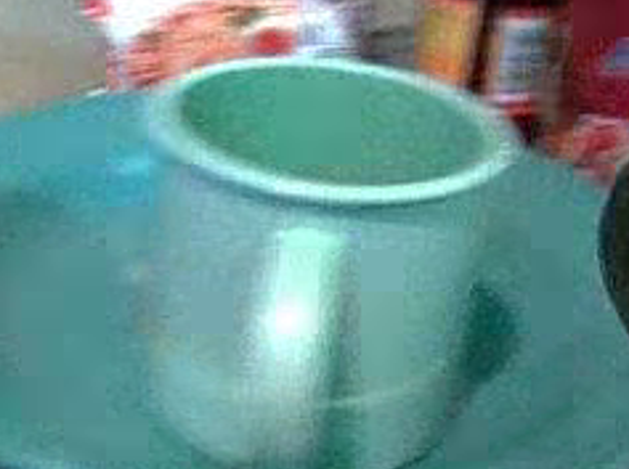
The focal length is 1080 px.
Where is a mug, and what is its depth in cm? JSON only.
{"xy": [325, 213], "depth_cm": 20.9}
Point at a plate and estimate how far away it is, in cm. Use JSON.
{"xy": [27, 353], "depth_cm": 27.4}
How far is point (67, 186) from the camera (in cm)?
35.4
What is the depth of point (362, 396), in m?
0.220
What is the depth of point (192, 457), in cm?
24.1
